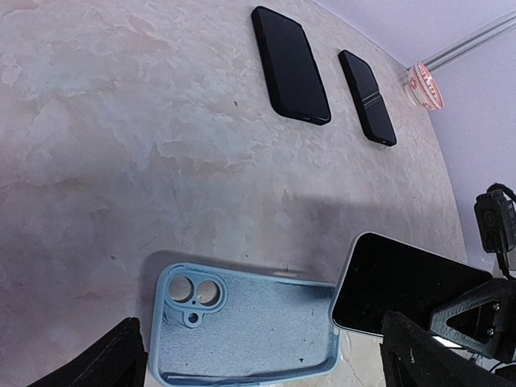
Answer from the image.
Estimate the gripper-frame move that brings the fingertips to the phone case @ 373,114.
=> Right: 156 mm, up: 27 mm, forward: 303 mm.
